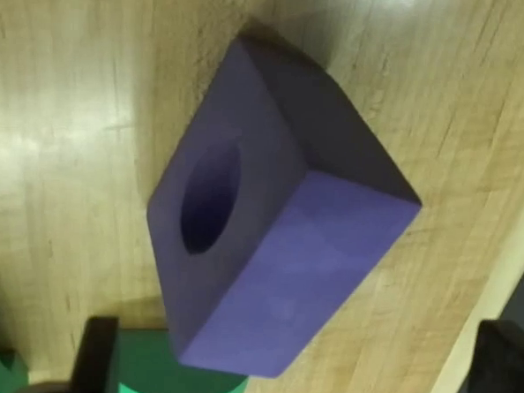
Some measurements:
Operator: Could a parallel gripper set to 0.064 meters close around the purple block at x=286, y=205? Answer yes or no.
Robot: No
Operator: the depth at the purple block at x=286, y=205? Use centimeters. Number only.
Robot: 16.1
